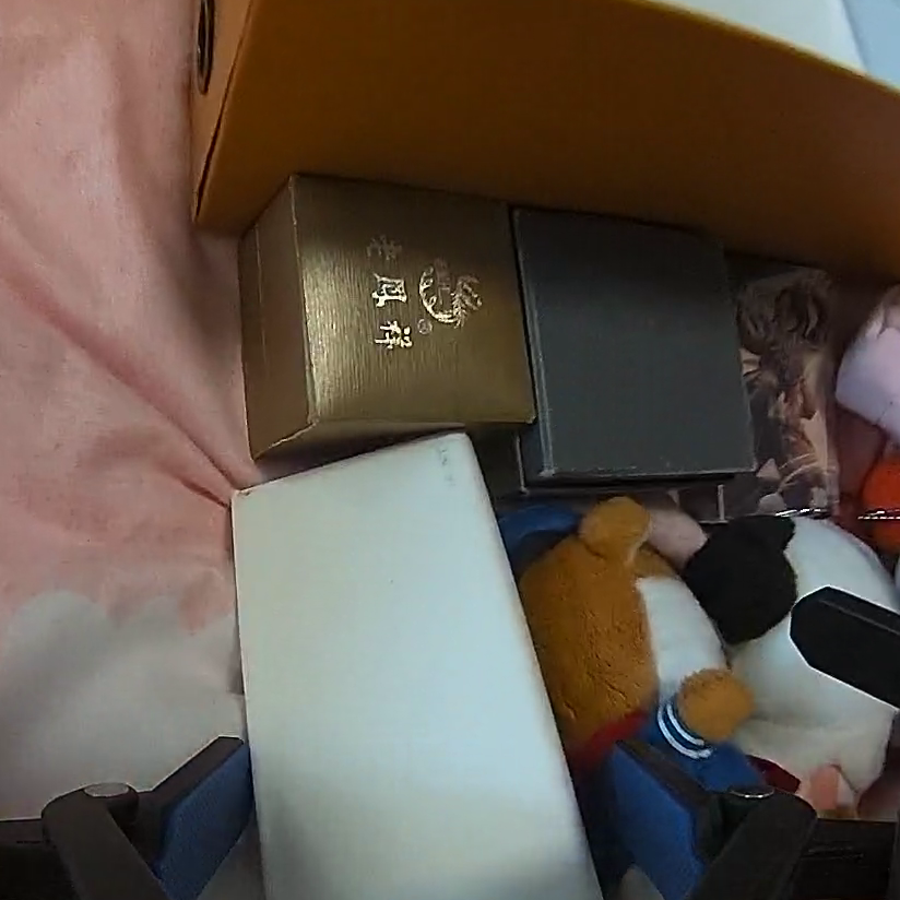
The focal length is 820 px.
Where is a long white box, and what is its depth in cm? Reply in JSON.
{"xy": [397, 695], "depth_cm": 13.7}
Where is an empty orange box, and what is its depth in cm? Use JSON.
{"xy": [539, 105], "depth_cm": 13.2}
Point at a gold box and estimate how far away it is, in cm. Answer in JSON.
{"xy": [386, 323], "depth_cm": 15.7}
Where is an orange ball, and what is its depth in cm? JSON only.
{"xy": [893, 498], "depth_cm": 22.1}
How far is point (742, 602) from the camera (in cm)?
18.6
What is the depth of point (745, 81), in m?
0.122
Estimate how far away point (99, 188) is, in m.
0.163
